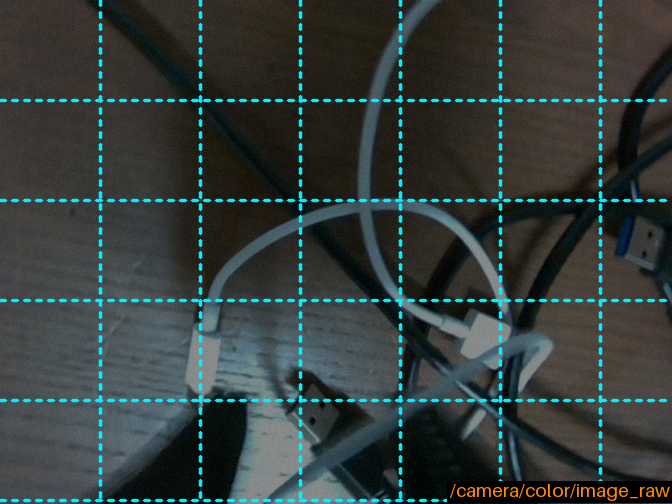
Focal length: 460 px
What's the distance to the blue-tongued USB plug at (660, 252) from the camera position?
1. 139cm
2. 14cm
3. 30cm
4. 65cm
2
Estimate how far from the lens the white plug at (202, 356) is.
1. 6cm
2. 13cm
2
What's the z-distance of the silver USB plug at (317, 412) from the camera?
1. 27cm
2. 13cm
2
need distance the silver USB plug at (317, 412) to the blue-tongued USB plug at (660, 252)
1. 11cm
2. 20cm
1
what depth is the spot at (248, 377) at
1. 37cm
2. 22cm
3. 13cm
3
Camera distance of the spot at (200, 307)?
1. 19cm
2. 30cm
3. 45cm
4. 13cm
4
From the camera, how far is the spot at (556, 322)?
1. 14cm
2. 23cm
1
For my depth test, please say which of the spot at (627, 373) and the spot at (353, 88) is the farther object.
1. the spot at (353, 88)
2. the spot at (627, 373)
2
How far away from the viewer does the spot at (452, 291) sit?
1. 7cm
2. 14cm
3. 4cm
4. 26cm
2
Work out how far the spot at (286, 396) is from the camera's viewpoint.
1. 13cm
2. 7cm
1
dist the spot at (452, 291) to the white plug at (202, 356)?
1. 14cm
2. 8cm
2
